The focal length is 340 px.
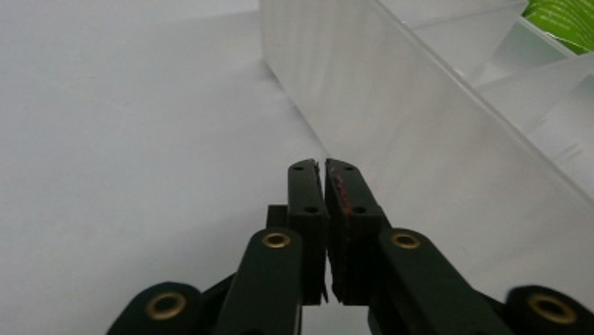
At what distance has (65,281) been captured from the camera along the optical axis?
0.134 meters

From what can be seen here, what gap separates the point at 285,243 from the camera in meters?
0.071

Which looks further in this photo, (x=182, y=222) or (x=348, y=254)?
(x=182, y=222)

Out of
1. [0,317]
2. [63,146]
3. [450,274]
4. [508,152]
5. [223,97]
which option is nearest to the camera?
[450,274]

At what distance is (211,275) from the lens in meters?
0.144

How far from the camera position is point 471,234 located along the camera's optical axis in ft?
0.365

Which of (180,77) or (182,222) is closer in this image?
(182,222)

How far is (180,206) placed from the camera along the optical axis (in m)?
0.161

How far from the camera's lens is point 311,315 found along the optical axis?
0.141m

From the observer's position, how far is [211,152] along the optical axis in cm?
18.1

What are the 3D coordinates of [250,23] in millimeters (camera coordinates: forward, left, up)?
(251, 36, 109)

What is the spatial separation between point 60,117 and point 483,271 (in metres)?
0.209

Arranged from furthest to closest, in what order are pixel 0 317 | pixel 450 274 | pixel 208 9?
pixel 208 9
pixel 0 317
pixel 450 274

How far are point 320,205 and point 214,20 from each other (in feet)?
0.705

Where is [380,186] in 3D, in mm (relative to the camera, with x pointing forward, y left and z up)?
(152, -38, -9)

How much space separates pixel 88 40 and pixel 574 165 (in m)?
0.325

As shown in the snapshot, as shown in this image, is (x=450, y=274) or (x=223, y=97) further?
(x=223, y=97)

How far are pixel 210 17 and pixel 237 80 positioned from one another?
0.072 metres

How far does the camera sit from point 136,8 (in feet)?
0.801

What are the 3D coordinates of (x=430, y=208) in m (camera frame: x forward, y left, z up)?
(0.126, -0.050, -0.015)

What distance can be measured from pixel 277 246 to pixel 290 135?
0.130m

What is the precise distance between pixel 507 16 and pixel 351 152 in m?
0.137

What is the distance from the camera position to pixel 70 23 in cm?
22.5
